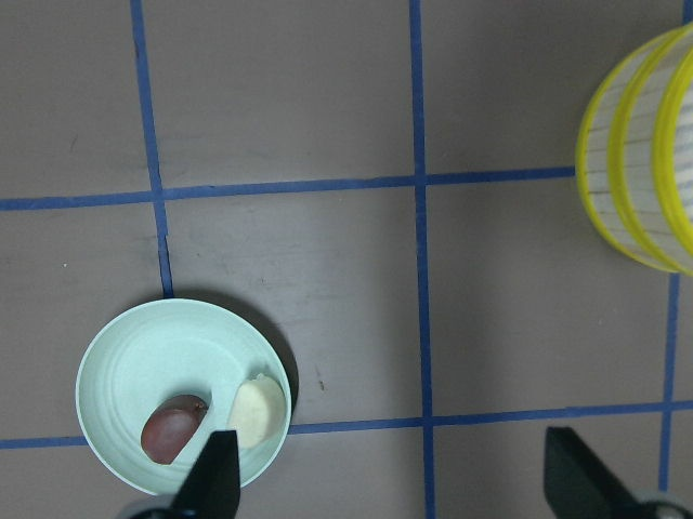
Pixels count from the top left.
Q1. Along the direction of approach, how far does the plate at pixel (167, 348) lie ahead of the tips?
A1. approx. 31 cm

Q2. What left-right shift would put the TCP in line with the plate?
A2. left 19 cm

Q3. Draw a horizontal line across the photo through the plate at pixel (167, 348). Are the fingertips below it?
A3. yes

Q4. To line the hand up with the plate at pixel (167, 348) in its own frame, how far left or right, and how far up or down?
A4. left 19 cm / down 6 cm

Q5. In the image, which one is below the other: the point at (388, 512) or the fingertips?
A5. the point at (388, 512)

